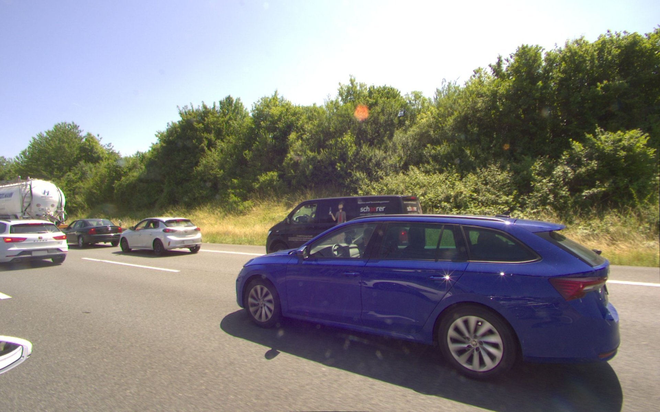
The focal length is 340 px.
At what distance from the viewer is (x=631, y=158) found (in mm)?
14282

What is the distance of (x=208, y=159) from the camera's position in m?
32.1

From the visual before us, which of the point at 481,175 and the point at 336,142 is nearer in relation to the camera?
the point at 481,175

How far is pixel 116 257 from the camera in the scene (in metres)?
12.5

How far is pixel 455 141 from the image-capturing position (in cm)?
2233

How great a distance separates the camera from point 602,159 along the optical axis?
49.2 feet

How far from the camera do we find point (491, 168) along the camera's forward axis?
1802cm

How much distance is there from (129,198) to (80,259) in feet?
93.1

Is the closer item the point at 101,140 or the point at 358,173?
the point at 358,173

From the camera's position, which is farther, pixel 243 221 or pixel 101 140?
pixel 101 140

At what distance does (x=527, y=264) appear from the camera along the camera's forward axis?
2.91 meters

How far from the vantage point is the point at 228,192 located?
29.0m

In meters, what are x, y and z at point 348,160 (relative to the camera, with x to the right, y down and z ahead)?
(1.26, -3.50, 23.70)

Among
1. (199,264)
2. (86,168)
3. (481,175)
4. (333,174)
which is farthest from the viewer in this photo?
(86,168)

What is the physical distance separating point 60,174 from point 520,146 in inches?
2304

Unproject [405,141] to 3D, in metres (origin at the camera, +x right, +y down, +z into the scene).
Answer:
(5.34, -4.81, 23.95)

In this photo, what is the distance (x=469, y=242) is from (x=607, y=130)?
2067cm

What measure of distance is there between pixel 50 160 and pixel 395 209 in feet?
197

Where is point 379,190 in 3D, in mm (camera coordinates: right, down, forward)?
(3078, -1357, 21229)

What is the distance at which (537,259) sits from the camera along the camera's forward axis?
2.95 meters

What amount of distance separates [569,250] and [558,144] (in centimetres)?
1987

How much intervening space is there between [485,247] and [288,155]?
25030mm

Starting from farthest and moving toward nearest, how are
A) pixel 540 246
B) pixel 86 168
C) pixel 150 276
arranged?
pixel 86 168
pixel 150 276
pixel 540 246
